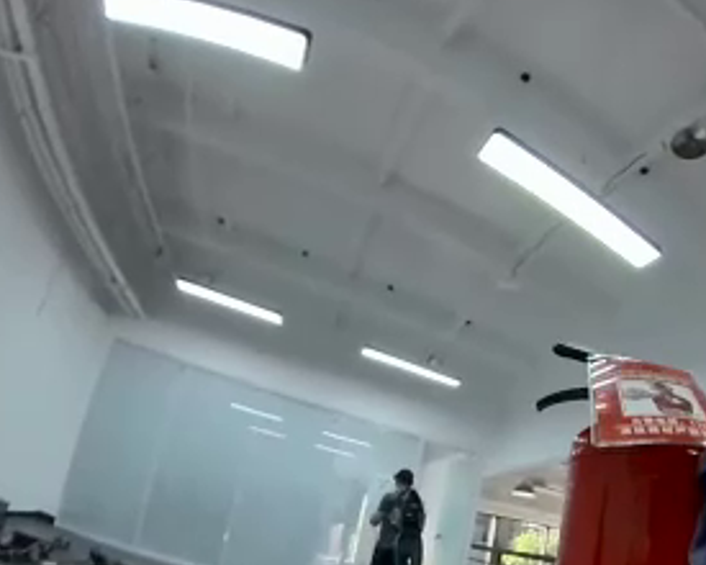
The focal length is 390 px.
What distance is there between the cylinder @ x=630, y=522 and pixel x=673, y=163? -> 303.2 centimeters
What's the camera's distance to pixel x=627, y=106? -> 215.4 centimeters
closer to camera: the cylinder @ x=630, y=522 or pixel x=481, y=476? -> the cylinder @ x=630, y=522
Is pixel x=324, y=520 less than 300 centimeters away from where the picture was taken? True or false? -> false
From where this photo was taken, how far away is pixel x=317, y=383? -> 555.7 centimeters
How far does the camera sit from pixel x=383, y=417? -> 545.0 centimeters
